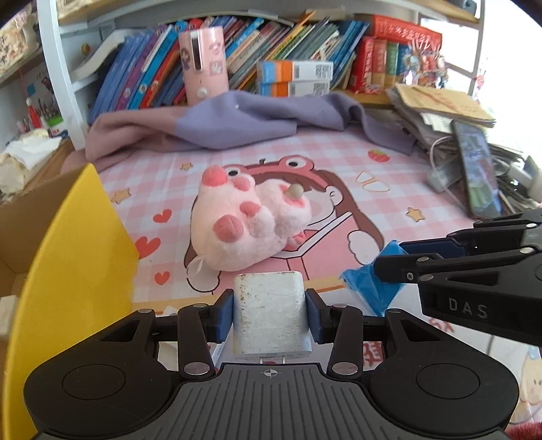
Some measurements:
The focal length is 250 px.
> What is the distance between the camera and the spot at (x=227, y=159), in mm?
The spot at (x=227, y=159) sits about 367 mm away.
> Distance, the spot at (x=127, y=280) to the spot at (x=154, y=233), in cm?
They're about 7.3 cm apart.
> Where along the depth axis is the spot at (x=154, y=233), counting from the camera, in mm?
That's 266 mm.
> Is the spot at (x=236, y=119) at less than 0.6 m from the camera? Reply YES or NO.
YES
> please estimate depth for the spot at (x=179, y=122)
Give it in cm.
About 33.9 cm from the camera.
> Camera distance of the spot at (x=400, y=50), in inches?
That's 17.8 in.
